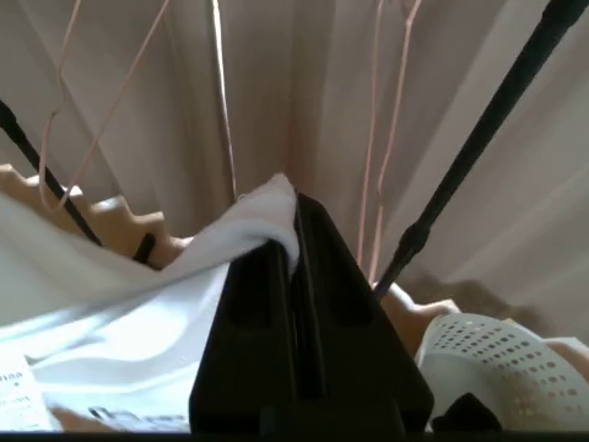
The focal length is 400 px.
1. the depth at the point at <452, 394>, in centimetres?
131 cm.
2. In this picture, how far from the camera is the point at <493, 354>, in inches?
49 in.
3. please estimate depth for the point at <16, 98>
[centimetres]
106 cm.
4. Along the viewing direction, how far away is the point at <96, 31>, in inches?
30 in.
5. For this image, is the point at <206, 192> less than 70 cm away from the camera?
No.
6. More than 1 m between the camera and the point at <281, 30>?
No.
